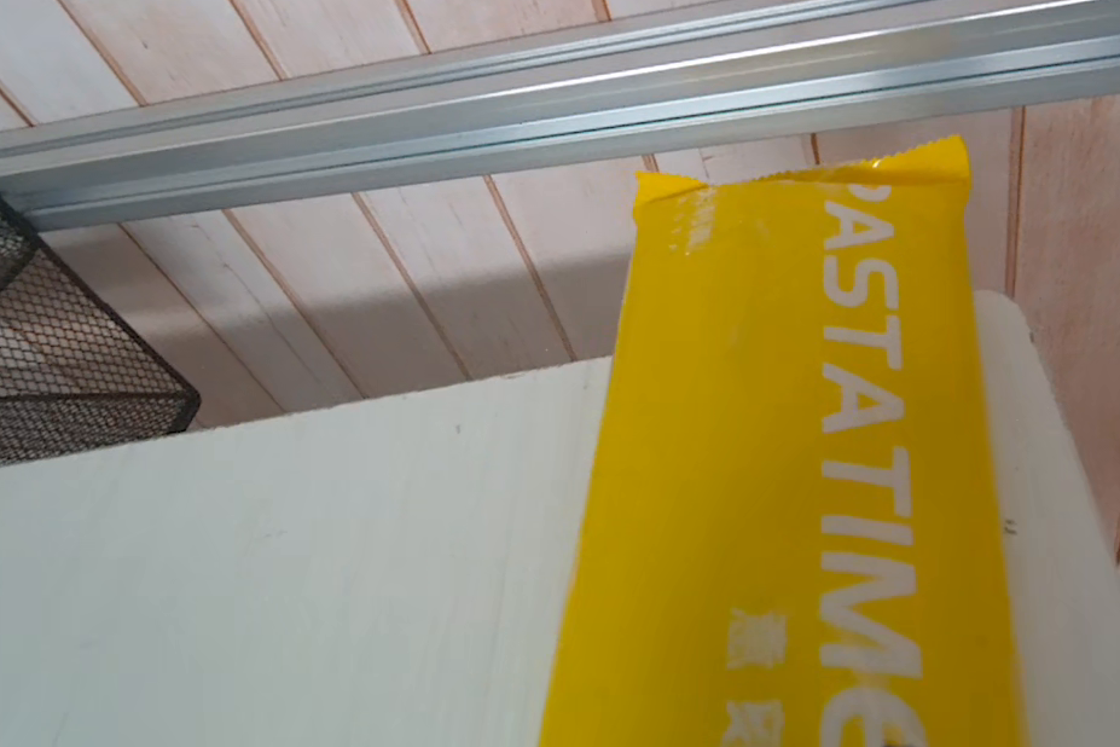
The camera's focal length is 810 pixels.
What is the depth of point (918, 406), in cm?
15.3
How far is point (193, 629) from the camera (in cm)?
20.0
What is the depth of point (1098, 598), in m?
0.147
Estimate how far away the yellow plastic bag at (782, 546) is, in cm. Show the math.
Physical span ~ 7.6 cm
Edge pixels: (578, 568), (999, 523)
Span in pixels = sqrt((999 - 578)**2 + (568 - 523)**2) = 423 px
Depth = focal length * physical span / span in pixels = 810 * 7.6 / 423 = 14.6 cm
